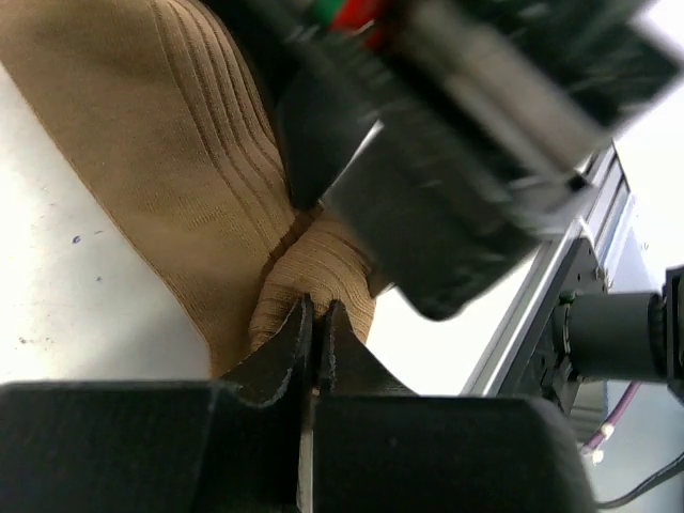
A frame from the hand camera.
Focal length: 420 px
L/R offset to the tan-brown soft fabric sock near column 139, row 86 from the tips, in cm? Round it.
Close to 6 cm to the left.

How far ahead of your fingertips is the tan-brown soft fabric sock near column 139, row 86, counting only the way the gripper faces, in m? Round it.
Something like 0.05 m.

